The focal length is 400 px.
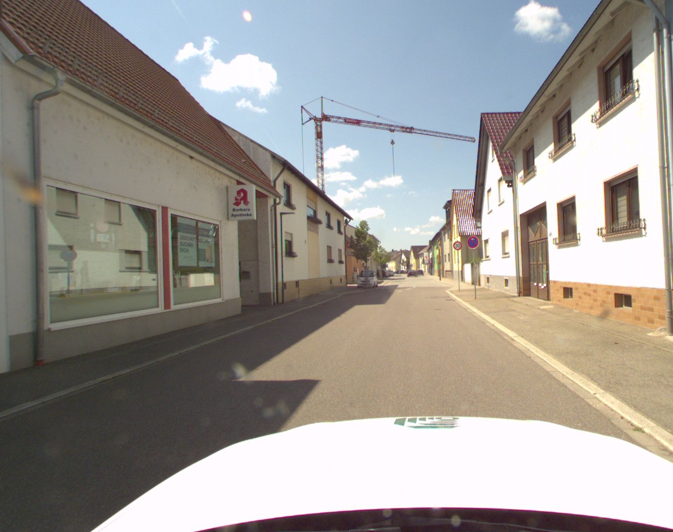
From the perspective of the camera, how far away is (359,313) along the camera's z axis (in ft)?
47.1

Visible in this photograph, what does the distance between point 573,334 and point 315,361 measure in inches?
209

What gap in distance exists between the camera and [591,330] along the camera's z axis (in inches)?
303

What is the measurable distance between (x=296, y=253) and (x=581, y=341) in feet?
60.7

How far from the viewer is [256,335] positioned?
1081 centimetres

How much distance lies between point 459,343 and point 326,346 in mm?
2669

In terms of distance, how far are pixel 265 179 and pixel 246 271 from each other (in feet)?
14.3

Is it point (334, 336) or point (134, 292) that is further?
point (134, 292)

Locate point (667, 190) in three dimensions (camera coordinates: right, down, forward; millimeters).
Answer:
(6151, -1410, 6315)

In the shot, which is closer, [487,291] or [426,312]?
[426,312]

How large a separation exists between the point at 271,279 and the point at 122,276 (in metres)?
8.68

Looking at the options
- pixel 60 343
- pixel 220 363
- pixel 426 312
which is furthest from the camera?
pixel 426 312

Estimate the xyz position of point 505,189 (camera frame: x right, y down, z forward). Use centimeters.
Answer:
(854, -382, 1871)

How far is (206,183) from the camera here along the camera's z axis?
14.2 meters

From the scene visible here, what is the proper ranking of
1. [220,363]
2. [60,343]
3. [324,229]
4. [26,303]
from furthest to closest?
[324,229]
[60,343]
[26,303]
[220,363]

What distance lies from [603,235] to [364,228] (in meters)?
24.8

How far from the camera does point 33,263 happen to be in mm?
8212

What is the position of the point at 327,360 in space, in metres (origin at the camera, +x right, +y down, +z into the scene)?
(-0.10, 1.59, 6.95)

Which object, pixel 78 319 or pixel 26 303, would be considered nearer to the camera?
pixel 26 303

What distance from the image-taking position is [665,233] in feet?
20.7

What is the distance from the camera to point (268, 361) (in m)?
7.23

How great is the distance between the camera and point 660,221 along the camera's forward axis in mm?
6512

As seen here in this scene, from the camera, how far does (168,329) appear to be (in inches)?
465
